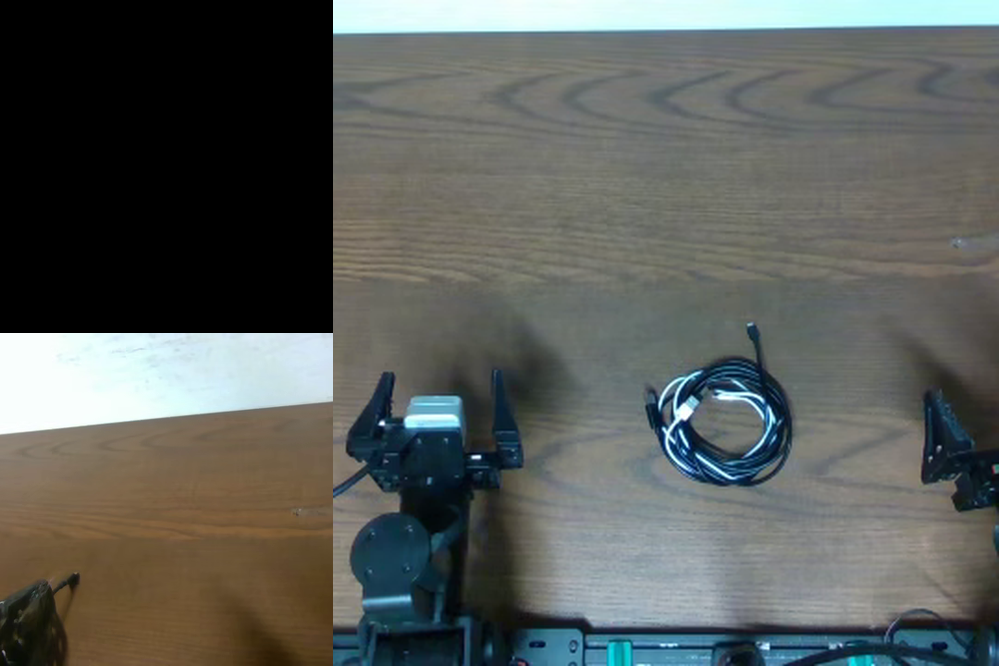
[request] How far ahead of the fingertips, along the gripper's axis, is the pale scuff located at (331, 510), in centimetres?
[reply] 22.6 centimetres
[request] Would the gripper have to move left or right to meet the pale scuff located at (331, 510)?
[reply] right
